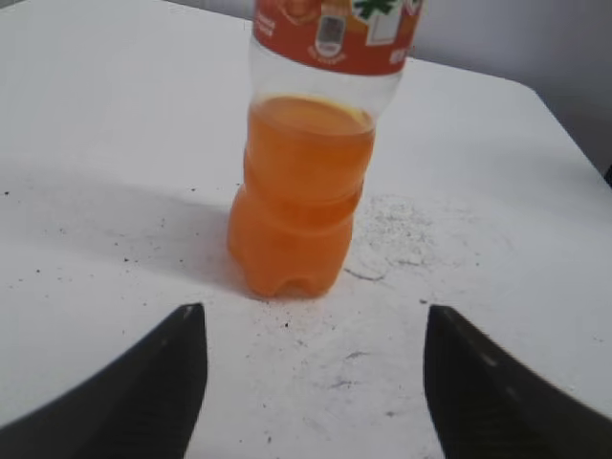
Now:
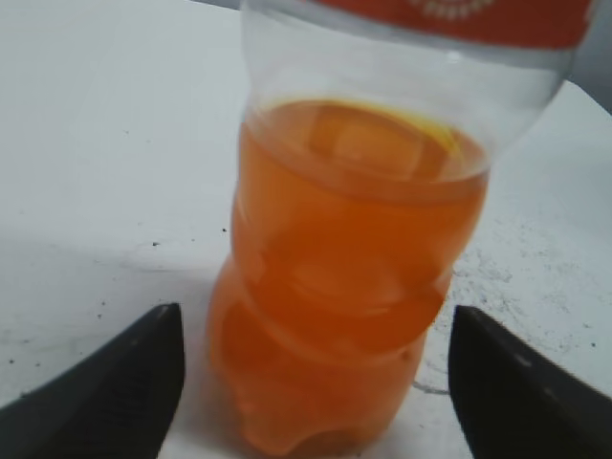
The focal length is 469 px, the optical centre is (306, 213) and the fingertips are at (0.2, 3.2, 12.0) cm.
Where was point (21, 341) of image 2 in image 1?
[119, 235]
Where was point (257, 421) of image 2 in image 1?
[256, 273]
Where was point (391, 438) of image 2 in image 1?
[333, 296]
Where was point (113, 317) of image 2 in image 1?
[170, 227]
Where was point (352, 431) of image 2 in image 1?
[310, 283]
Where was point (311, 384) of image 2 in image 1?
[283, 246]
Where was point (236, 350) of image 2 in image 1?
[244, 232]
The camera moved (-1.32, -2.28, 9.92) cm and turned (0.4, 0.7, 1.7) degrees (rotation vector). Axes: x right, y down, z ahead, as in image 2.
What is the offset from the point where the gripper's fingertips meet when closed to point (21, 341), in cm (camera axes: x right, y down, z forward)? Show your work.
Match in image 1: (119, 235)
Lens distortion: small
Without the rotation = (119, 235) rotated by (-0.4, -0.7, -1.7) degrees = (113, 244)
Disparity in y = 244 - 341 = -97 px
Pixels from centre = 244 - 213 = 31 px
Depth = (focal length * move down - pixels from centre * move ahead) / disparity = (469 * (-2.28) - 31 * 9.92) / (-97) = (-1069.32 - 307.52) / (-97) = -1376.84 / (-97) = 14.2 cm
Right of the camera = (x - centre x) * depth / focal length = (21 - 306) * 14.2 / 469 = -8.6 cm
Down from the camera = (y - centre y) * depth / focal length = (341 - 213) * 14.2 / 469 = 3.9 cm
From the fingertips = (right, down, depth) - fingertips = (-8.6, 3.9, 14.2) - (0.2, 3.2, 12.0) = (-8.8, 0.7, 2.2) cm
Would the fingertips close on that exact spot? no
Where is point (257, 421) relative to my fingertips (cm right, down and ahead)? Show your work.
Match in image 1: (256, 273)
Lens distortion: small
Without the rotation = (256, 273) rotated by (-0.4, -0.7, -1.7) degrees = (252, 278)
Disparity in y = 278 - 421 = -143 px
Pixels from centre = 278 - 213 = 65 px
Depth = (focal length * move down - pixels from centre * move ahead) / disparity = (469 * (-2.28) - 65 * 9.92) / (-143) = (-1069.32 - 644.8) / (-143) = -1714.12 / (-143) = 12.0 cm
Right of the camera = (x - centre x) * depth / focal length = (257 - 306) * 12.0 / 469 = -1.3 cm
Down from the camera = (y - centre y) * depth / focal length = (421 - 213) * 12.0 / 469 = 5.3 cm
From the fingertips = (right, down, depth) - fingertips = (-1.3, 5.3, 12.0) - (0.2, 3.2, 12.0) = (-1.5, 2.1, 0.0) cm
Would the fingertips close on that exact spot? no
